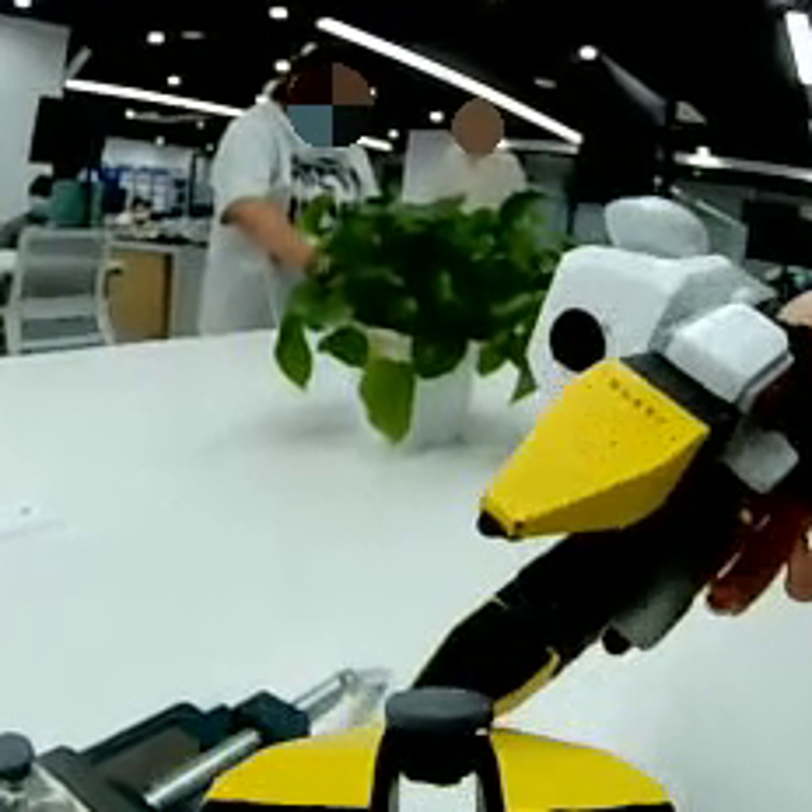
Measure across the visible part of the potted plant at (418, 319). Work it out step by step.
Physical size ≈ 25.3 cm
Edges: (418, 204), (418, 442)
Size in pixels = 442 - 204 = 238 px
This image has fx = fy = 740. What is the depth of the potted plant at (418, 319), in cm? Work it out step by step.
Depth = focal length * physical size / size in pixels = 740 * 25.3 / 238 = 78.7 cm
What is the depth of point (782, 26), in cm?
398.1
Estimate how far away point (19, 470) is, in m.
0.607
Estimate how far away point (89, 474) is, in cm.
62.8
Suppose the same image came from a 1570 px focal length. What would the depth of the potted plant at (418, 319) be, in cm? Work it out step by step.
Depth = focal length * physical size / size in pixels = 1570 * 25.3 / 238 = 166.9 cm
